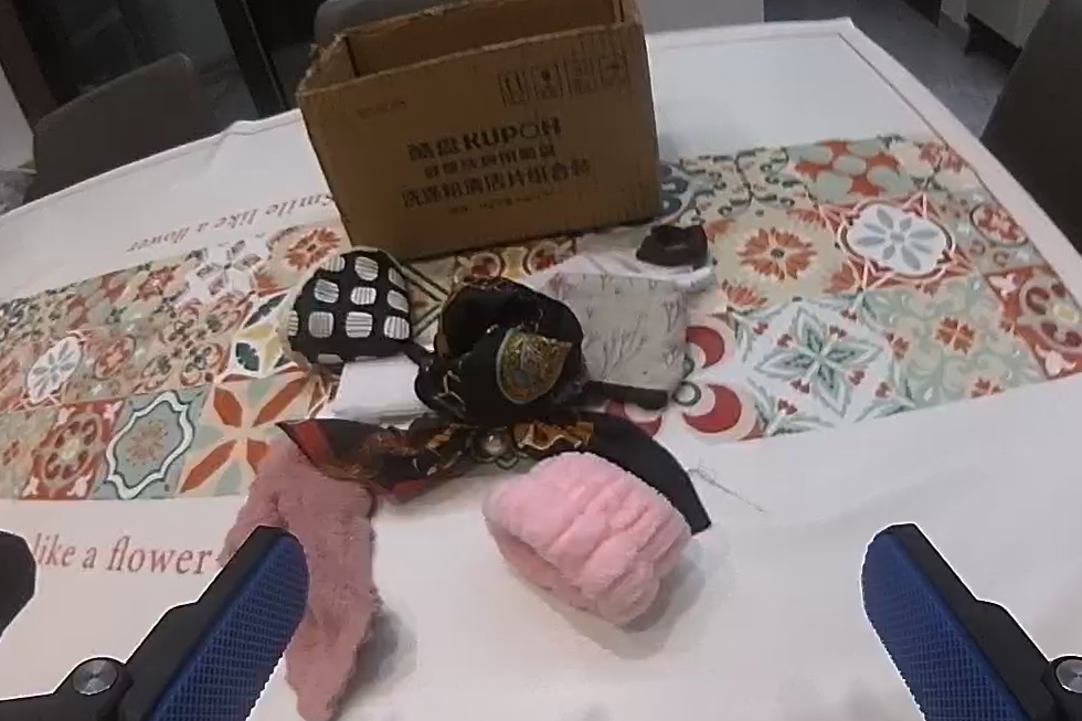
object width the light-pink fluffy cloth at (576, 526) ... 78 millimetres
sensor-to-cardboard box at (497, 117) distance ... 423 millimetres
